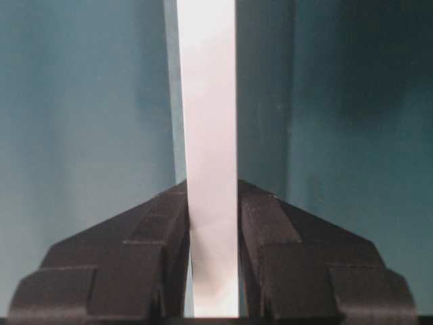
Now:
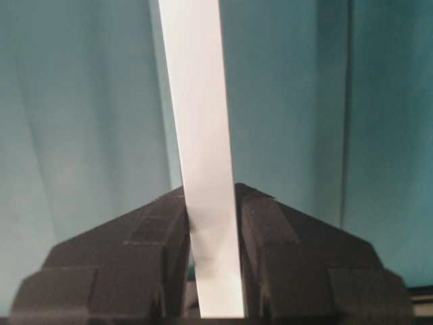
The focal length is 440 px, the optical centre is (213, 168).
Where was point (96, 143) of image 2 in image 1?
hidden
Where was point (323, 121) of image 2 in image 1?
out of view
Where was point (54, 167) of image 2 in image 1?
out of view
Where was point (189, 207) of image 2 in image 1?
moved
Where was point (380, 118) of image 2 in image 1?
out of view
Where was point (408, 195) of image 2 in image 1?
out of view
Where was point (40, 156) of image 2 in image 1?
out of view
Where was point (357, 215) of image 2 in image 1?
out of view
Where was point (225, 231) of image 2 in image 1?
moved
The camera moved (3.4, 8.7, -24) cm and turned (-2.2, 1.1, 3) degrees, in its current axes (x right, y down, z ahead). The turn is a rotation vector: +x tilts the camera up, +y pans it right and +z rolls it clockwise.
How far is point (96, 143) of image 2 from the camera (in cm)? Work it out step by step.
Match in image 1: hidden, so can't triangulate
Depth ≈ 47.1 cm
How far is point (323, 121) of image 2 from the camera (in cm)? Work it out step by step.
Match in image 1: out of view, so can't triangulate
Depth ≈ 46.0 cm
